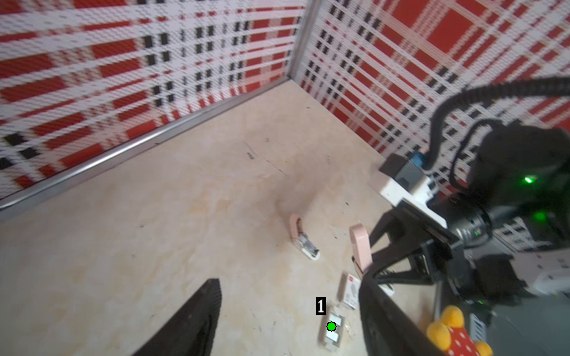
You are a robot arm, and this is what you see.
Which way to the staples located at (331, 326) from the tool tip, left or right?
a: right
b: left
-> a
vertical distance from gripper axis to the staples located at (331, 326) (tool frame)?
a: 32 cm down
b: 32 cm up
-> a
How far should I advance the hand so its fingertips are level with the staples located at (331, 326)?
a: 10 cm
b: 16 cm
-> b
